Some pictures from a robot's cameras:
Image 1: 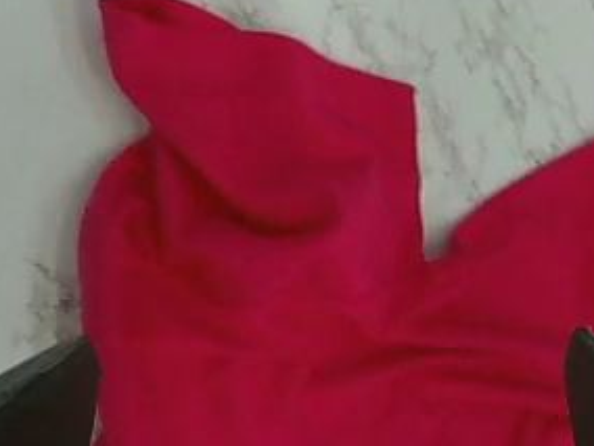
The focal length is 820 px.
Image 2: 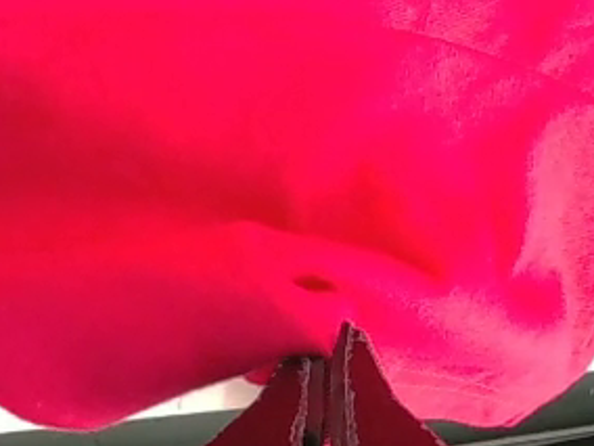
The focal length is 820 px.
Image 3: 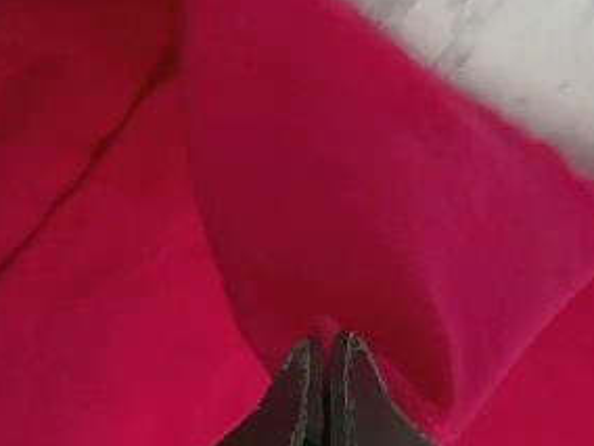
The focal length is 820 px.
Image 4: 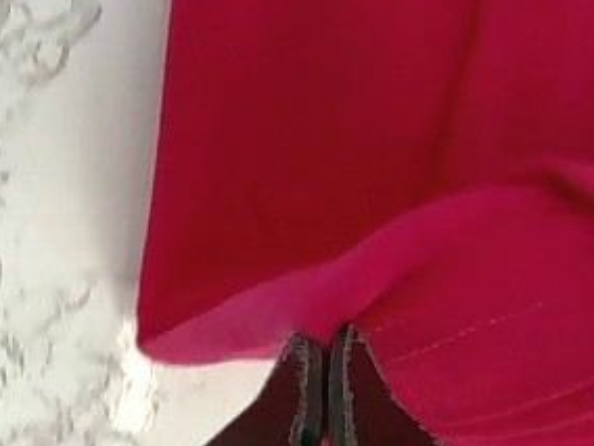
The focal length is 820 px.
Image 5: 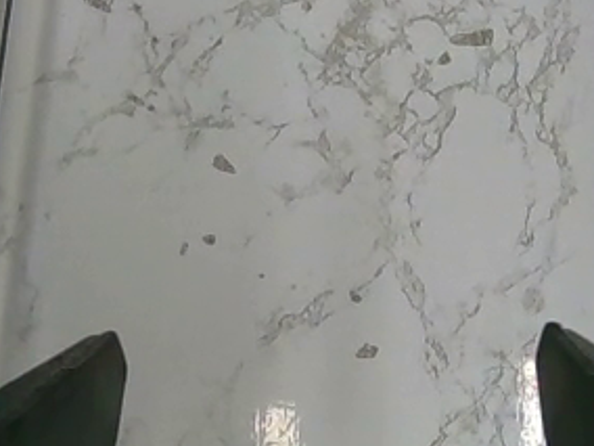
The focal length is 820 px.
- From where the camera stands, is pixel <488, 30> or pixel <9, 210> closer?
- pixel <9, 210>
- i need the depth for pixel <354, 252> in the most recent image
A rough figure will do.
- 372 millimetres
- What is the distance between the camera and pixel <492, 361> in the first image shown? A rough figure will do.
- 438 millimetres
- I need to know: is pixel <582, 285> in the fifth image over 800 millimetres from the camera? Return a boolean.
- false
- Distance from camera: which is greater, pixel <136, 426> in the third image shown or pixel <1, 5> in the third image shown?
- pixel <136, 426> in the third image shown
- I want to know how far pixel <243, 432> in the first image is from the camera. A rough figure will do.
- 377 millimetres
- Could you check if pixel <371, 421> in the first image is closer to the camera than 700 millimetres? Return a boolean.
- true
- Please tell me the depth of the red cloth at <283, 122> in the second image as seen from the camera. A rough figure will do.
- 161 millimetres
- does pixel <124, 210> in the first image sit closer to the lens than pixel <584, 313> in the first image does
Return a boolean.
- true
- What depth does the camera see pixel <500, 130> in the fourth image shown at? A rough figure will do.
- 323 millimetres
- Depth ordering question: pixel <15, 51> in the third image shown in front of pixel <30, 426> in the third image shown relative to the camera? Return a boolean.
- true
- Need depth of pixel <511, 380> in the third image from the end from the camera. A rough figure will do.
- 397 millimetres
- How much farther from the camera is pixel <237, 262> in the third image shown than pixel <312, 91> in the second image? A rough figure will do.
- 43 millimetres
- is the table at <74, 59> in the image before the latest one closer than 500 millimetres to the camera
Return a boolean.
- true
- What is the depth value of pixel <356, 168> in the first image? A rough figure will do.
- 383 millimetres
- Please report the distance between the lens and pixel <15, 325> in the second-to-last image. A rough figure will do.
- 282 millimetres
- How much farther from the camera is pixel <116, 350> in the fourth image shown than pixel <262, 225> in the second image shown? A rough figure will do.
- 135 millimetres
